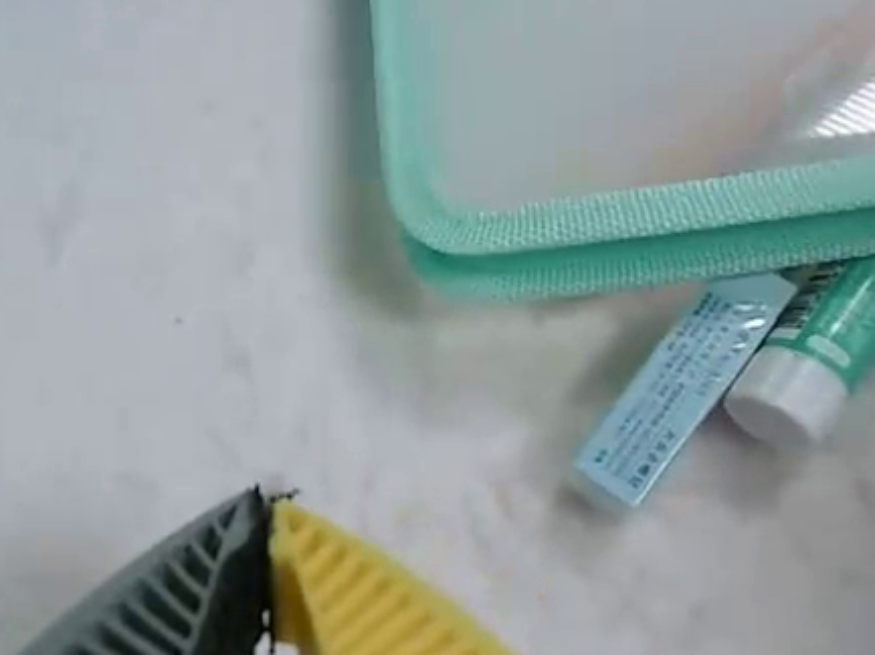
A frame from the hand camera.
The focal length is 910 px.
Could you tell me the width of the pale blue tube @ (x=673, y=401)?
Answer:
0.015 m
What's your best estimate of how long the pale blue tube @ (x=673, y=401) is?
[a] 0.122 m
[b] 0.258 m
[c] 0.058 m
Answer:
[c] 0.058 m
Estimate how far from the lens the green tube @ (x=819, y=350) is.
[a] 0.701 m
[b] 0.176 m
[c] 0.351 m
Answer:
[b] 0.176 m
